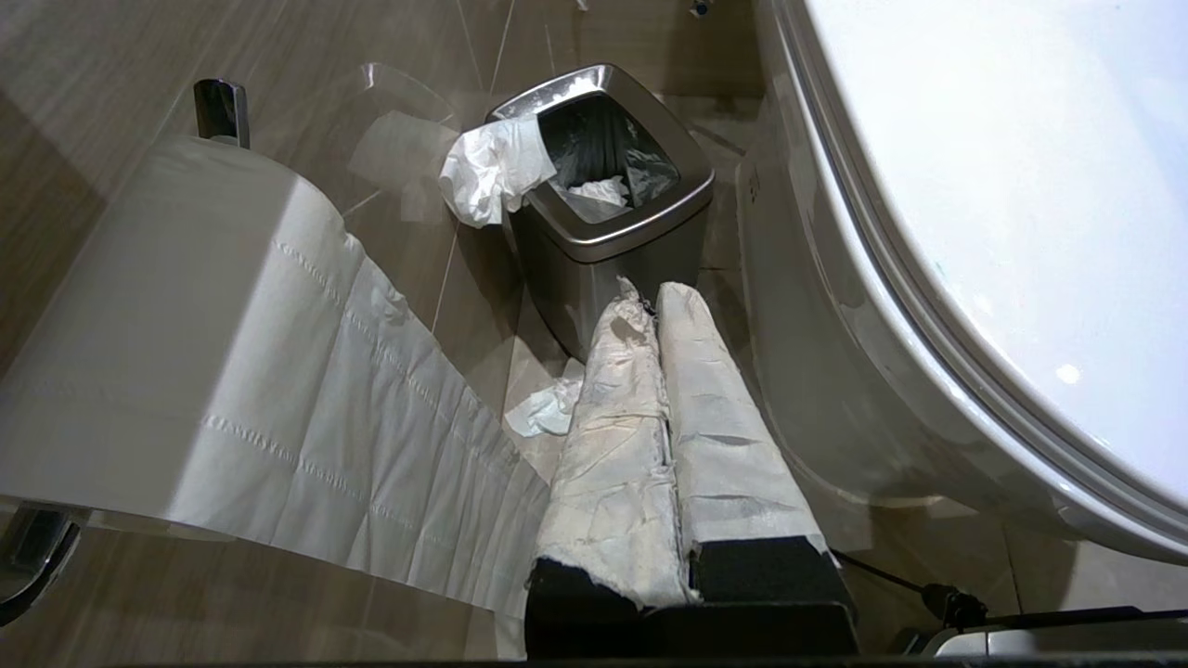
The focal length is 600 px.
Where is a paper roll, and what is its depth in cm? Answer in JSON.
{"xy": [241, 402], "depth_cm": 15.2}
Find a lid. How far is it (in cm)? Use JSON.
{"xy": [1013, 100], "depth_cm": 38.8}
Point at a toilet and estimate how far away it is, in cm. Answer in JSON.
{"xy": [962, 170], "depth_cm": 36.7}
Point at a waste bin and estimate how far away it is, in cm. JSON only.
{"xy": [587, 239], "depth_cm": 56.7}
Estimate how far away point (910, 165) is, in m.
0.372
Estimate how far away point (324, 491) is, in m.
0.190
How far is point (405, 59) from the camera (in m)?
0.466
